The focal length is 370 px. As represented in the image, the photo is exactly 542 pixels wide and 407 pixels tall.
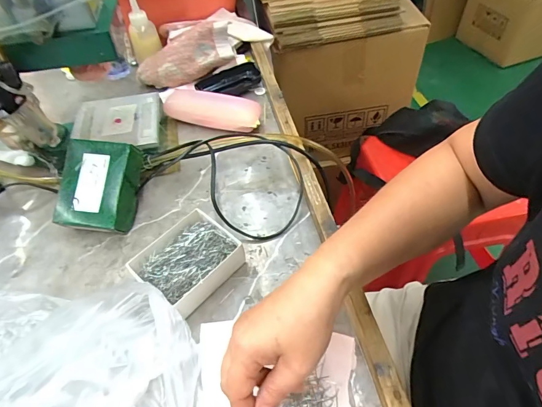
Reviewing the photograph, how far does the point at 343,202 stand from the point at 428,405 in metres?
0.58

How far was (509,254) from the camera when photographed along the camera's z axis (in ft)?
0.84

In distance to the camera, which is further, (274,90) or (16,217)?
(274,90)

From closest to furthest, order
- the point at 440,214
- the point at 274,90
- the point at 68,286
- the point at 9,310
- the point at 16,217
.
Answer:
the point at 440,214
the point at 9,310
the point at 68,286
the point at 16,217
the point at 274,90

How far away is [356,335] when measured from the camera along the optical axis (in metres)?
0.36

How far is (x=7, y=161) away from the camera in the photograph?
542 mm

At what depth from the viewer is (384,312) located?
1.462 feet

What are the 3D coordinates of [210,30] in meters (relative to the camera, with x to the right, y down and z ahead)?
(-0.098, -0.279, 0.592)

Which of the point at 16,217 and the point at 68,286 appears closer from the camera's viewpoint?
the point at 68,286

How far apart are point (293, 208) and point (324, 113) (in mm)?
436

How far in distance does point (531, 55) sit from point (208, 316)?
1.96 meters

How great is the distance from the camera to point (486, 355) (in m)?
0.27

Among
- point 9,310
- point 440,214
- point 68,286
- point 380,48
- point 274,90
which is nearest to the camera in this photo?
point 440,214

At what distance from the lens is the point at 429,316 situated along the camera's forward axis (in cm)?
40.8

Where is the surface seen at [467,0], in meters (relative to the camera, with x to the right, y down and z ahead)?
(0.887, -0.915, 1.656)

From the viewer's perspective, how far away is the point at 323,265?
288 millimetres

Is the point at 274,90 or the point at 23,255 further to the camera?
the point at 274,90

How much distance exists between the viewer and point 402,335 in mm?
426

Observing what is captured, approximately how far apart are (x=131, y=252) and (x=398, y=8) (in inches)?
25.30

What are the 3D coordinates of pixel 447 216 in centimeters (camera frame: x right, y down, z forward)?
(15.8, 1.1, 33.0)

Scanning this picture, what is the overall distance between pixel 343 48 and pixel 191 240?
20.43 inches

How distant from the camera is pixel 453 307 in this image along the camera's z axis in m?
0.38

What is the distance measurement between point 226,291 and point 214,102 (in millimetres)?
289
